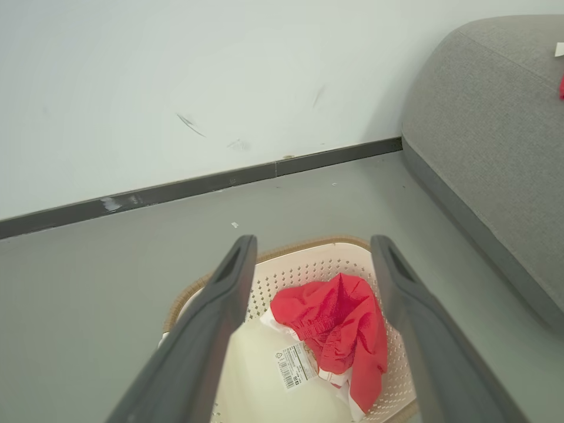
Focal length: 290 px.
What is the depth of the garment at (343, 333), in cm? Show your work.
Actual span: about 15.7 cm
Opposite edges: (300, 286), (382, 374)
Apparent span = sqrt((382 - 300)^2 + (374 - 286)^2) = 120 px
Distance from the camera = focal length * actual span / apparent span = 290 * 15.7 / 120 = 37.9 cm
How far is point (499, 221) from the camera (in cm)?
46.4
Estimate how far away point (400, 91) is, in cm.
65.3
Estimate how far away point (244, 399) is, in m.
0.39
